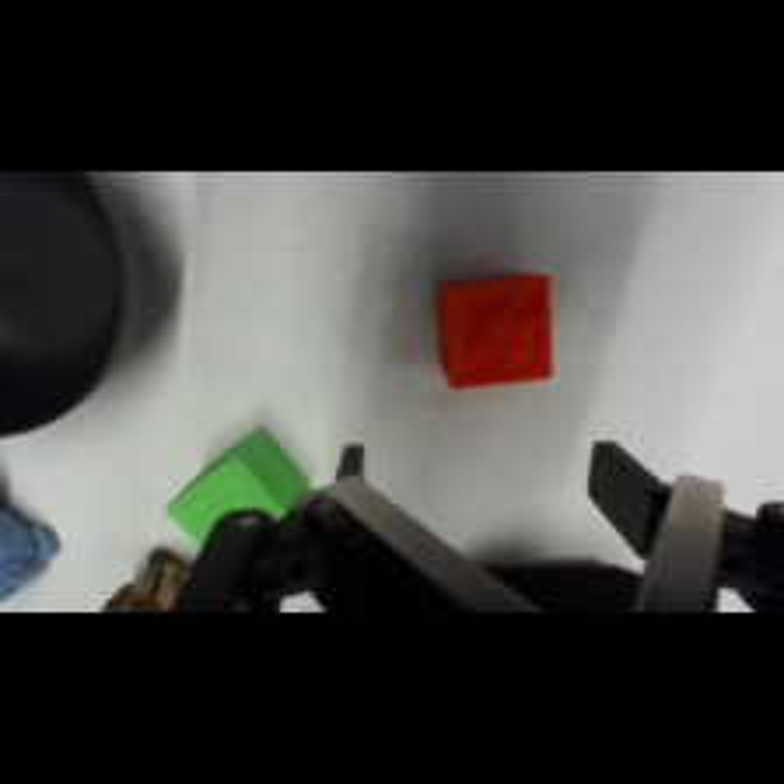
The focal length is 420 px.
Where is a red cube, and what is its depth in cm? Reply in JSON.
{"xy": [498, 330], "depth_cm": 22.2}
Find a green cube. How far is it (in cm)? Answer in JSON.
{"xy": [257, 474], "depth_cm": 24.6}
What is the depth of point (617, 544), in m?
0.31
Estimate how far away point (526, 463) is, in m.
0.29
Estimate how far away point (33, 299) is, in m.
0.26
